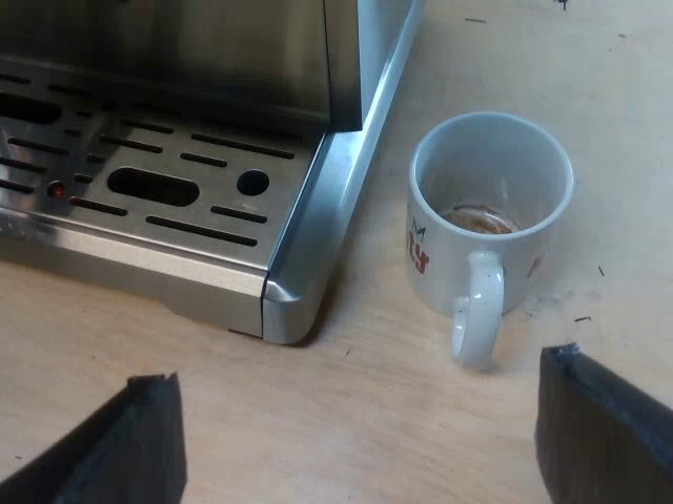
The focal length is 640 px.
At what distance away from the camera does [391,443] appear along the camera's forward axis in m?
0.354

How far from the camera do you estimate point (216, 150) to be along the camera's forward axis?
388 mm

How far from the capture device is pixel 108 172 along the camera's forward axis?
38.5 cm

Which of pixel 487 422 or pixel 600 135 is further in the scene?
pixel 600 135

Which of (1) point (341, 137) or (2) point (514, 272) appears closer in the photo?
(2) point (514, 272)

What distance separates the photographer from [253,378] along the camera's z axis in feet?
1.231

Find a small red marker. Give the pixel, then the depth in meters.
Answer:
(55,190), 0.385 meters

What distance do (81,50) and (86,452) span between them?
1.272 feet

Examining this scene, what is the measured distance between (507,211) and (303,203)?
0.131m

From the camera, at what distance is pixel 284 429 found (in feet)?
1.180

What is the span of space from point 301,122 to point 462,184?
106 mm

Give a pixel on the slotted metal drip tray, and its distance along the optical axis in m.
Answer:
(233, 233), 0.357 m

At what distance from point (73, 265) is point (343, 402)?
0.180m

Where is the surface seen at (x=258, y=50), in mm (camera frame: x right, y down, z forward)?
(-50, -121, 367)

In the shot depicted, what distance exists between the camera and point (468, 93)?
1.571 ft

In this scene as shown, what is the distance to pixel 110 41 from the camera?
15.55 inches

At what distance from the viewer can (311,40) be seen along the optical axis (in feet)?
1.146

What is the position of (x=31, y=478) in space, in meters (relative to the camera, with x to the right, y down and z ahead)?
(-0.037, 0.026, 0.077)

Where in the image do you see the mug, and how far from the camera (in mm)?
(489,210), 412 mm

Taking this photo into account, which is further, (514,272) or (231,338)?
(231,338)
